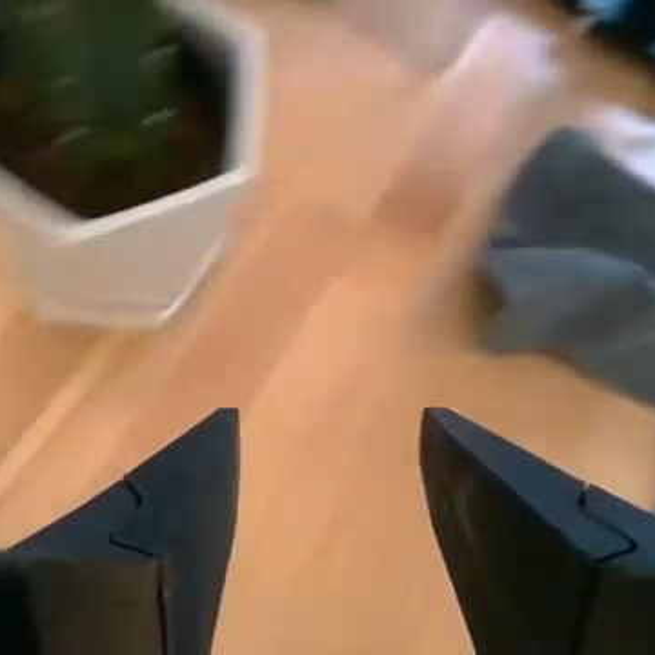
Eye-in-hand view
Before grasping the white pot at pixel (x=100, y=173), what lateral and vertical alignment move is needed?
left by 74 mm, up by 35 mm
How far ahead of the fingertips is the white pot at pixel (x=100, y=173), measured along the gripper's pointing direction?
roughly 144 mm
